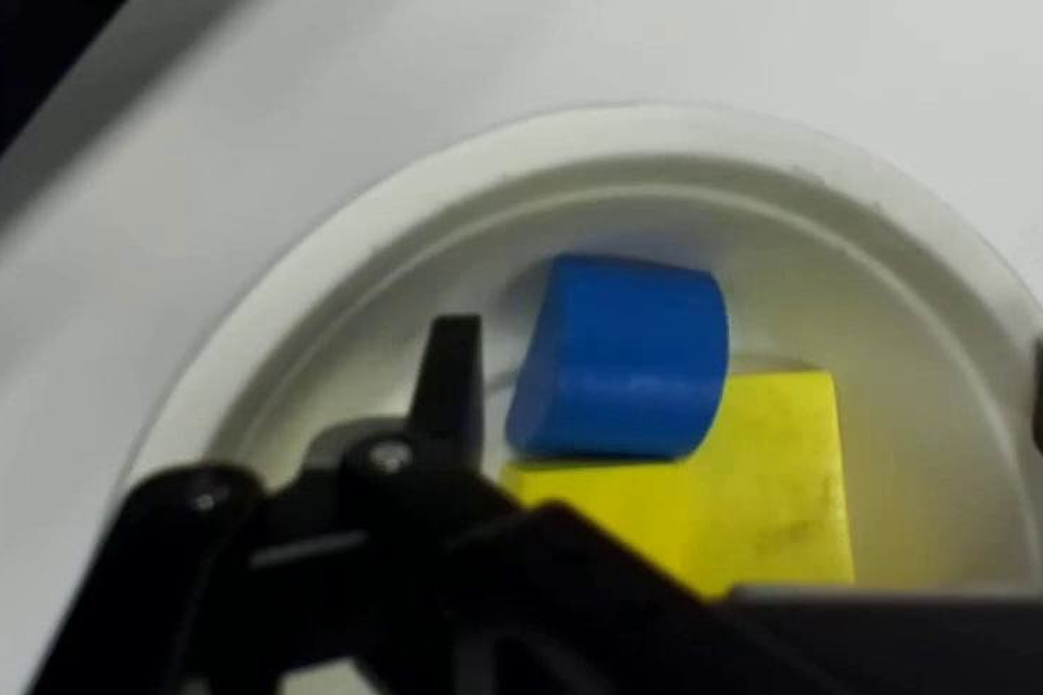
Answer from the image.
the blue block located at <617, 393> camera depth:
17.2 cm.
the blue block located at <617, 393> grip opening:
3.4 cm.
